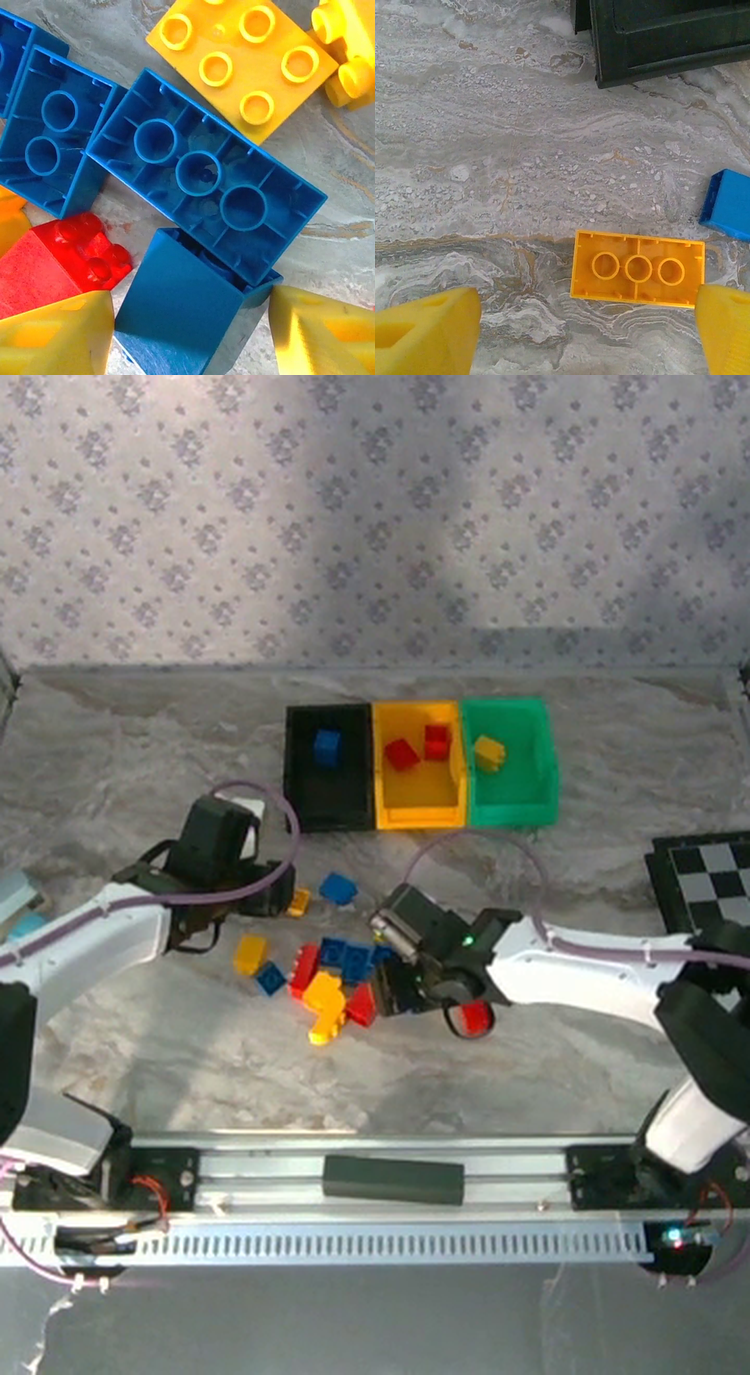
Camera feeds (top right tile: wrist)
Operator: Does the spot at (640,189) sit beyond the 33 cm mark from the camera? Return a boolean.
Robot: false
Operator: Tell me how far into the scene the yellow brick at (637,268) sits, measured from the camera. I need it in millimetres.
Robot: about 149 mm
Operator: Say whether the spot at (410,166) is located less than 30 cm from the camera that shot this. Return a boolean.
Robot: true
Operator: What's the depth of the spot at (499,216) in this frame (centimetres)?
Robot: about 17.4 cm
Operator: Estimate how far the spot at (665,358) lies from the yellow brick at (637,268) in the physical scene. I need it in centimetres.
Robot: about 5.4 cm
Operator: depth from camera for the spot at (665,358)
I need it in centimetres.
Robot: about 15.7 cm
